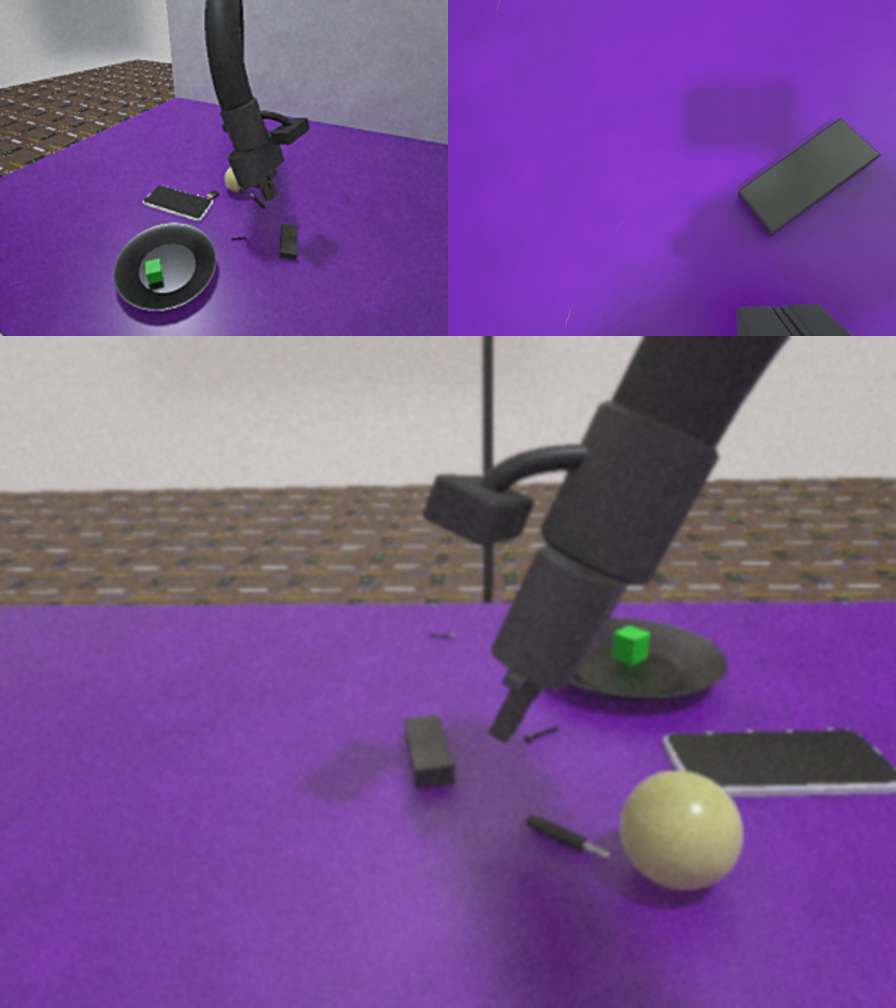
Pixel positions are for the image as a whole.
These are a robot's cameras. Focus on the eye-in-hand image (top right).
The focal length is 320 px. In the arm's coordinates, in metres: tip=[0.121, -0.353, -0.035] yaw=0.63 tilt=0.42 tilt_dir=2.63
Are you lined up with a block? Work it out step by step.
Block: at (806, 176)
Spot straight below the gripper: (764, 310)
Offset right in the image ≈ 0.029 m
Offset up in the image ≈ 0.068 m
Image right, in the arm's axes = (cos(yaw), sin(yaw)) = (cos(0.63), sin(0.63)) = (0.808, 0.589)
Image up, in the arm's axes = (-sin(yaw), cos(yaw)) = (-0.589, 0.808)
Move = offset right × image right + offset up × image up = 0.029 × (0.808, 0.589) + 0.068 × (-0.589, 0.808) = (-0.017, 0.072) m
Target = tip + move = (0.121, -0.353) + (-0.017, 0.072) = (0.104, -0.281) m
Length of the move = √((-0.017)² + 0.072²) = 0.074 m
Lined up (within 0.02 m)? 0.074 ≥ 0.02, so no
